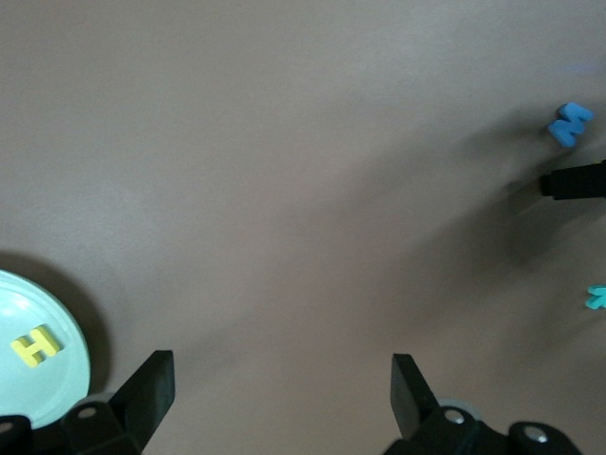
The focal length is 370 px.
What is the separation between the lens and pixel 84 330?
36.3 cm

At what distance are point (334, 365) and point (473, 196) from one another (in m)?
0.23

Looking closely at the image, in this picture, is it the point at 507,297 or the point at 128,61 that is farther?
the point at 507,297

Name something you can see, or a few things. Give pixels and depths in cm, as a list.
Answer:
- blue letter (572, 124): 36.5 cm

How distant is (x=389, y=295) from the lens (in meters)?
0.39

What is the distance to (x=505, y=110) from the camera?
365 millimetres

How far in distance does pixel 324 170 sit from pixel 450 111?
5.38 inches

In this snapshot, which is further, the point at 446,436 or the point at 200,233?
the point at 200,233

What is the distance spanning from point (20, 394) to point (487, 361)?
0.49m

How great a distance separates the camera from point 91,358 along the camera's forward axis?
1.209ft

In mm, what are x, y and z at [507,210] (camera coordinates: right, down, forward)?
(214, -18, 383)

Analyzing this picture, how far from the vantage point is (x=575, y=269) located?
15.84 inches

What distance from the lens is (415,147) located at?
36.3 centimetres

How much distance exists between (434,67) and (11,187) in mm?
407

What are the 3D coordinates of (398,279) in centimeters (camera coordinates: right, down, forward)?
(10.0, 5.5, 38.5)

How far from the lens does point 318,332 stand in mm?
387

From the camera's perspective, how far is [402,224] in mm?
375
